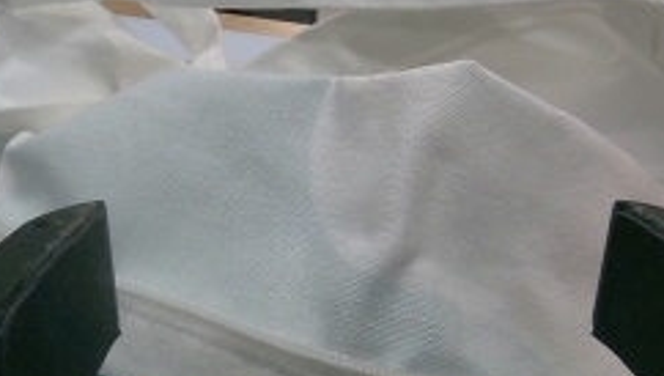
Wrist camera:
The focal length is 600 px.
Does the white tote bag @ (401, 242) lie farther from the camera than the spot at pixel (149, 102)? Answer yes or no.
no
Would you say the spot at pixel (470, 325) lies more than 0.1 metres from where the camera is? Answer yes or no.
yes
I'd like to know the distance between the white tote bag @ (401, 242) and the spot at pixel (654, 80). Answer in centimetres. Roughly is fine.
11 centimetres
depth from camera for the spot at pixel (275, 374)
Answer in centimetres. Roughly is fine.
13 centimetres
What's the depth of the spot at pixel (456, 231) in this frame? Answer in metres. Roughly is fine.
0.15 metres
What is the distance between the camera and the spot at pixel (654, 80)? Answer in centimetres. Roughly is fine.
20 centimetres
